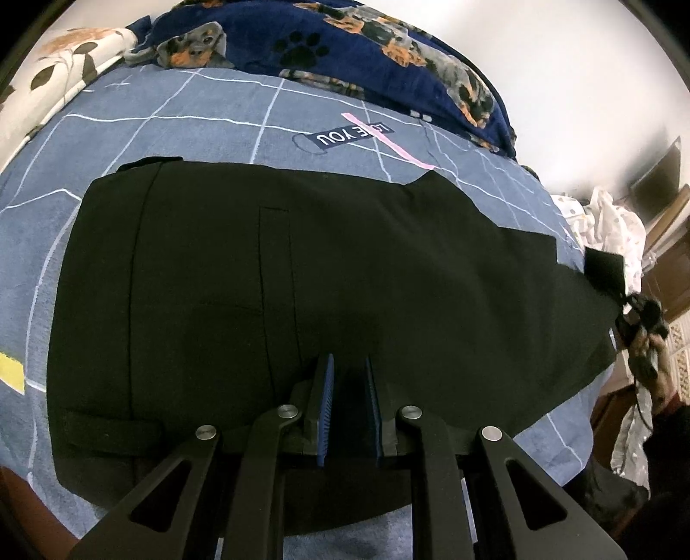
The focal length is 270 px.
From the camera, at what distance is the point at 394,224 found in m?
0.176

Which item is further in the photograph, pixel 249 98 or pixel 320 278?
pixel 249 98

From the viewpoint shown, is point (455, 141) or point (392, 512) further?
point (455, 141)

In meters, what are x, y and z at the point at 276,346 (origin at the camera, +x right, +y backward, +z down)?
(-0.031, -0.114, 0.025)

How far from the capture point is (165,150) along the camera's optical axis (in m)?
0.157

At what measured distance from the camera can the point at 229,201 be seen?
0.127 metres

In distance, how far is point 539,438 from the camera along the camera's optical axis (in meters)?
0.154

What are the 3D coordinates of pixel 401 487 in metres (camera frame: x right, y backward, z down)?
(0.027, -0.104, 0.098)

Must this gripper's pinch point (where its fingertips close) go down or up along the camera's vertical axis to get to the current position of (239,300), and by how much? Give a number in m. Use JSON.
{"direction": "up", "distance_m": 0.031}

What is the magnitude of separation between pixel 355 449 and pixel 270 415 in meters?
0.055

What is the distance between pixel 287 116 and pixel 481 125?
417mm

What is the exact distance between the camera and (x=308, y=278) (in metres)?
0.133

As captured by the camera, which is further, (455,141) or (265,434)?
(455,141)

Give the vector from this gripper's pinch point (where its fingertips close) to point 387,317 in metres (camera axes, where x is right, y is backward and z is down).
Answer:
(0.023, -0.015, -0.020)

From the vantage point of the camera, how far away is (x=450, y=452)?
5.8cm

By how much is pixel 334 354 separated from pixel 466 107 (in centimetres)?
50.9

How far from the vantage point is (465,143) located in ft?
1.349

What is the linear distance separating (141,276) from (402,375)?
13.9cm

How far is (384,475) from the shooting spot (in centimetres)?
10.4

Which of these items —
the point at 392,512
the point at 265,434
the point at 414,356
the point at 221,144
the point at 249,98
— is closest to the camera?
the point at 265,434

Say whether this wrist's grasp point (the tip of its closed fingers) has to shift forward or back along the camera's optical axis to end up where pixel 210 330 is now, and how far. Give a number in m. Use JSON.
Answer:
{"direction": "back", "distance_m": 0.027}

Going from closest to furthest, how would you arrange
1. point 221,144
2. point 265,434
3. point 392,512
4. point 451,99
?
point 265,434, point 392,512, point 221,144, point 451,99

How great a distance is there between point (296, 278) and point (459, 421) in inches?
5.13

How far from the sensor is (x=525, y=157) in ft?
2.228

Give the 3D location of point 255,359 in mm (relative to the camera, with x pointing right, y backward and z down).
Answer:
(-40, -108, 30)

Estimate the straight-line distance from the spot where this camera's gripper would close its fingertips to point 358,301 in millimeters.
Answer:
32

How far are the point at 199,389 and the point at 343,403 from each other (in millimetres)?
65
